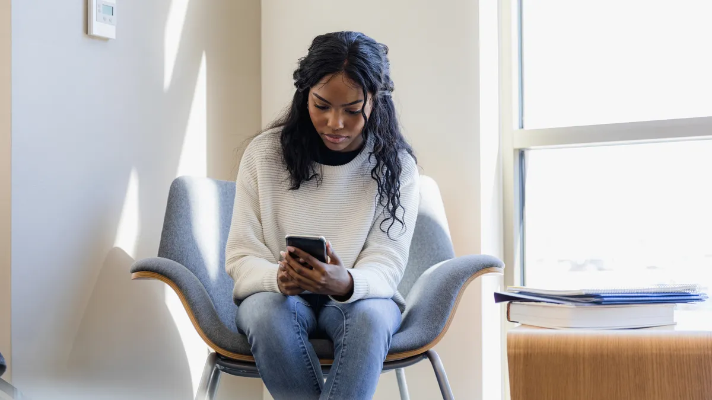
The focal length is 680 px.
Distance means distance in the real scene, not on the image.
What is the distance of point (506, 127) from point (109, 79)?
1.25 meters

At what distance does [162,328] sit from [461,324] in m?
0.94

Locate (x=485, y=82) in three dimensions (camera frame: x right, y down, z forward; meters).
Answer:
(0.41, -0.38, 2.16)

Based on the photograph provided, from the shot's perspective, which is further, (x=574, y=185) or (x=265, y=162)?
(x=574, y=185)

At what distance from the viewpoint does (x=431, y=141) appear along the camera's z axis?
7.26 feet

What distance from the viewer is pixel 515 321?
1.08 meters

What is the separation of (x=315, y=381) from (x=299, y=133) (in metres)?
0.63

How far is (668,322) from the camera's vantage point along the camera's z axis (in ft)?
3.27

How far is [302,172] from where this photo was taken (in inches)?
64.9

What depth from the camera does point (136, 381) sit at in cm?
203

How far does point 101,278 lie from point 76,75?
1.87 ft

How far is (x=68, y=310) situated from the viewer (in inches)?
72.2

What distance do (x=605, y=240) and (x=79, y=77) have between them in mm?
1639

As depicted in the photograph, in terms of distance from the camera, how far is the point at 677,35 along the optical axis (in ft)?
6.65

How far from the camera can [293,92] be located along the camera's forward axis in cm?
245

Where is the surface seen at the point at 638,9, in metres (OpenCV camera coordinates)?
(0.87, -0.59, 2.09)

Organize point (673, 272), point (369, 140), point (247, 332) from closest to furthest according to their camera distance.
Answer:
point (247, 332) < point (369, 140) < point (673, 272)

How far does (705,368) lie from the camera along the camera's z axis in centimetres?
89

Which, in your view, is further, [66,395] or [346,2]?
[346,2]

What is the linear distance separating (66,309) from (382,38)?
130 cm

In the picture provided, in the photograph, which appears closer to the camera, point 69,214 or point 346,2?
point 69,214

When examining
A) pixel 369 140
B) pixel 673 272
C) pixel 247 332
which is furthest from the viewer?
pixel 673 272

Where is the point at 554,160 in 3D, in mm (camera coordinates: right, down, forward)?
(648, -130, 2211)
